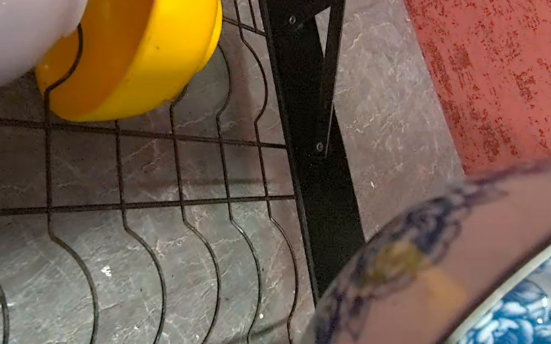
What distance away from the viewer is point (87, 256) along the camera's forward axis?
238 millimetres

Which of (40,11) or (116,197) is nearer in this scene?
(40,11)

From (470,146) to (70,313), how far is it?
26.13 inches

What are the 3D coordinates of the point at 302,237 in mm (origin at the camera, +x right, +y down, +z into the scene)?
(19, 42, 330)

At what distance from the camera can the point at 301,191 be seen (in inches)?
12.99

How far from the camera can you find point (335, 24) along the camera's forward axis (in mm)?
305

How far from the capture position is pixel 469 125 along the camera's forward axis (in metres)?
0.73

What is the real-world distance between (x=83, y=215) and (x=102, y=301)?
42 mm

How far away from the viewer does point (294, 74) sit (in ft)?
1.11

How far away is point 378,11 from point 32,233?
51.0 centimetres

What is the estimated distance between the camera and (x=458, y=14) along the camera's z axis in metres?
0.71

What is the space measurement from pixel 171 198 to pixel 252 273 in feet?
0.25

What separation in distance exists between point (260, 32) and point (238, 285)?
0.592 ft

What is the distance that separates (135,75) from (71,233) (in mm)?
97

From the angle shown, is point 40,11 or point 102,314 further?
point 102,314

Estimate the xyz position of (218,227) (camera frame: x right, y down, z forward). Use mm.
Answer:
(-37, 33, 306)

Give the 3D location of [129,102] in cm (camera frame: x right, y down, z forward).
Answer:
(-6.1, -2.8, 19.2)

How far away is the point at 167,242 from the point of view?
0.27 metres

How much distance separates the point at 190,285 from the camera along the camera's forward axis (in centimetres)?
27.9

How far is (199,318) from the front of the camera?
27.8 cm
